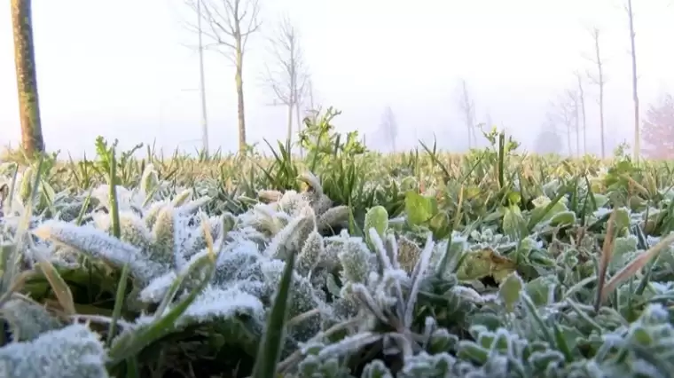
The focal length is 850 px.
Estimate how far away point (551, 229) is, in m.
0.506
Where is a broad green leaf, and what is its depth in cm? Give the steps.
Pixel: (511, 291)
Edge pixels: (506, 310), (514, 271)
Size in pixels = √((514 − 506)² + (310 − 271)²) = 40 px
True size ≈ 1.6 cm
Depth = focal length × true size / size in pixels = 850 × 1.6 / 40 = 34.0 cm
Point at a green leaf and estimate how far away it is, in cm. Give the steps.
Pixel: (376, 221)
Edge pixels: (369, 242), (380, 206)
Size in pixels = √((380 − 369)² + (242 − 206)²) = 38 px
True size ≈ 2.1 cm
Depth = focal length × true size / size in pixels = 850 × 2.1 / 38 = 47.0 cm
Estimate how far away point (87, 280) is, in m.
0.373
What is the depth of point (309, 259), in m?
0.404
